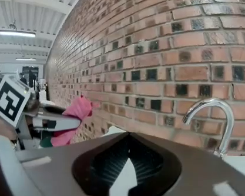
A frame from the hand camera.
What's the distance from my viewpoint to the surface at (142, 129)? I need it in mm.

401 millimeters

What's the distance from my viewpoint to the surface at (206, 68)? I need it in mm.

204 millimeters

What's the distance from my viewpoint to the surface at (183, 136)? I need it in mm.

282 millimeters

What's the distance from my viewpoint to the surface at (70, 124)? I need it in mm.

186 millimeters

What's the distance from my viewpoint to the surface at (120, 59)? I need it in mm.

437 millimeters

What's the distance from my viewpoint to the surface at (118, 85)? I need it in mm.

466 millimeters

